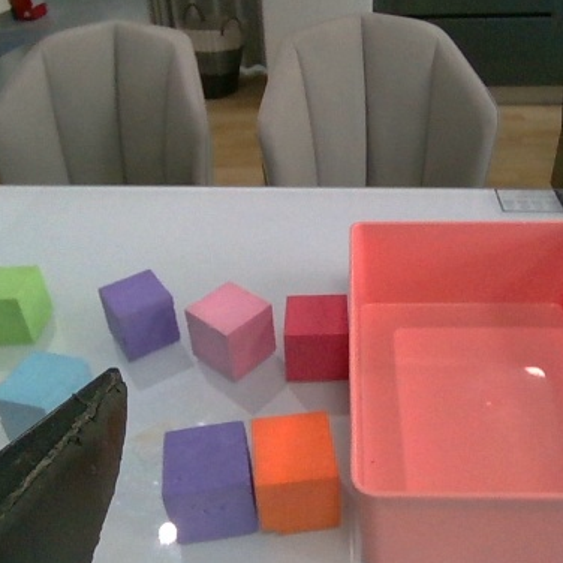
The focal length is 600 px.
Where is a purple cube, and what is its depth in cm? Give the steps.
Location: (207, 481)
Edge pixels: (199, 427), (215, 539)
Apparent size = sqrt((215 - 199)^2 + (539 - 427)^2) = 113 px
True size: about 8.2 cm
Depth = focal length * true size / apparent size = 600 * 8.2 / 113 = 43.5 cm
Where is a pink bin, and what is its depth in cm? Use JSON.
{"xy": [503, 541], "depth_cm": 38.7}
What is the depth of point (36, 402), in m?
0.477
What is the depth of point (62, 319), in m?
0.680
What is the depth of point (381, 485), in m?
0.477
